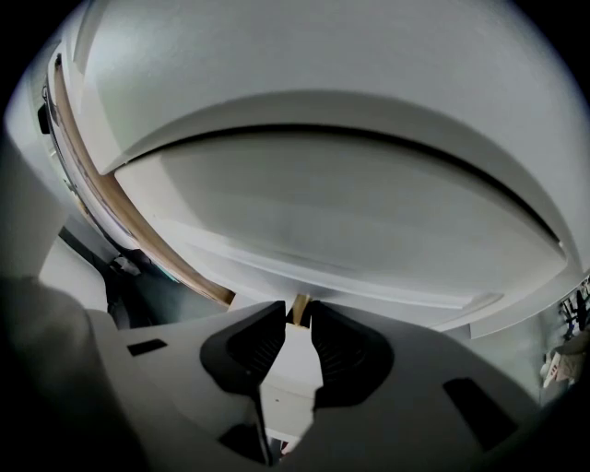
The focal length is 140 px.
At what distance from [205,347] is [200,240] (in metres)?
0.09

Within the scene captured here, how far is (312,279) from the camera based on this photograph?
0.10 metres

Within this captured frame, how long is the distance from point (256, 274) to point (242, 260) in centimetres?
1.8

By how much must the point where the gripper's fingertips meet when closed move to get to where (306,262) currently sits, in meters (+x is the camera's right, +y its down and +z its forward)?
(0.011, -0.037, -0.022)

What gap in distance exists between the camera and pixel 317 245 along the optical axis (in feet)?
0.23

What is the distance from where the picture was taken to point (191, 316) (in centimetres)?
42.2

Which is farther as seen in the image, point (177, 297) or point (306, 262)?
point (177, 297)

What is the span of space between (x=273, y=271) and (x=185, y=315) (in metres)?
0.61

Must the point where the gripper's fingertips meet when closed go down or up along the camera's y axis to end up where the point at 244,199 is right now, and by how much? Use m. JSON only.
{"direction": "up", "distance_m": 0.070}

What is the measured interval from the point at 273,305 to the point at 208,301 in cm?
54.8

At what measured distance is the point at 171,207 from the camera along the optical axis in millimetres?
92

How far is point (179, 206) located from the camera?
8.6 centimetres

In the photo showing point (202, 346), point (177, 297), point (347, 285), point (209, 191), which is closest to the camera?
point (202, 346)

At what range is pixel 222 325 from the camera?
2.41 inches

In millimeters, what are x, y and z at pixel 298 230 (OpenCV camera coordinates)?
(-1, -3, 67)

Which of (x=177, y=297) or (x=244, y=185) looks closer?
(x=244, y=185)

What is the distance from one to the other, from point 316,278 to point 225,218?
72 mm

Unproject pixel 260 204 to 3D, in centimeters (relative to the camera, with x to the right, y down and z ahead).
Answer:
(-1.8, -1.4, 6.2)

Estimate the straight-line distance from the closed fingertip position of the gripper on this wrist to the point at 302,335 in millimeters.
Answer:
307

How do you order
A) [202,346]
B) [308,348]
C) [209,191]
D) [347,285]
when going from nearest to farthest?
[202,346], [209,191], [347,285], [308,348]

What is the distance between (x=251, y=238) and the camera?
3.34 inches

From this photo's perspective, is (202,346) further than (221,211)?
No

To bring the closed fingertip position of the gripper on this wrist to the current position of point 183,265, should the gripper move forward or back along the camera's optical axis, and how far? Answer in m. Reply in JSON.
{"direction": "forward", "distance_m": 0.088}

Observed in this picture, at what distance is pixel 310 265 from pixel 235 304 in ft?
0.98

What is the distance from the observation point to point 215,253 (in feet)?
0.37

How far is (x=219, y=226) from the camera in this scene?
87 mm

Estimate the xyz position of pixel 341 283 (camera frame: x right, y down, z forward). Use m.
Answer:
(0.029, 0.033, 0.090)
